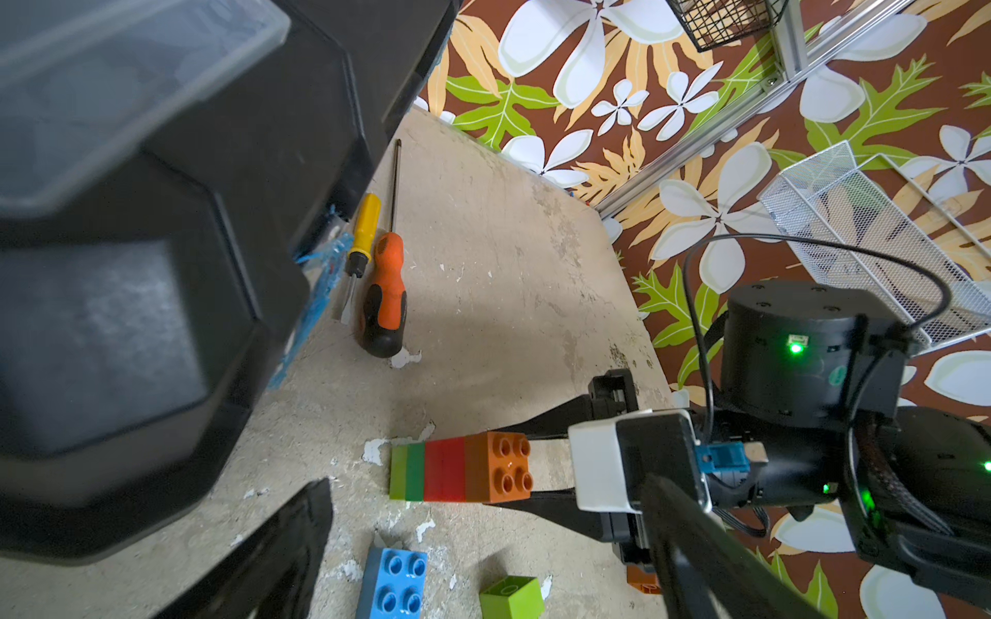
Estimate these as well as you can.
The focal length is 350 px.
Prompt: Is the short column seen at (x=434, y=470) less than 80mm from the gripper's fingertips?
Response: No.

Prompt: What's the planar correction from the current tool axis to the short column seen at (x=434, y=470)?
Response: 34mm left and 90mm down.

